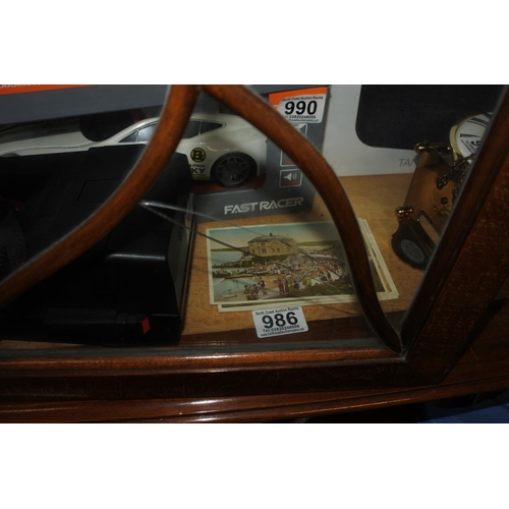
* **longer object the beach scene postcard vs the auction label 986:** the beach scene postcard
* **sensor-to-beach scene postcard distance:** 53.4cm
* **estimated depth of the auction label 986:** 51.4cm
